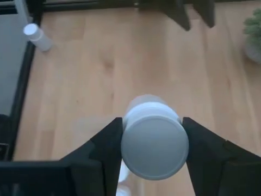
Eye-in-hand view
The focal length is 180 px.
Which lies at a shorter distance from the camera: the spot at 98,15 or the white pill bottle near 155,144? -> white pill bottle near 155,144
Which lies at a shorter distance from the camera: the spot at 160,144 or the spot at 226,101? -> spot at 160,144
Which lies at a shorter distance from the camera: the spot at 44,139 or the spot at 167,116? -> spot at 167,116
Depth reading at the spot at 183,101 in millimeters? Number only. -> 426
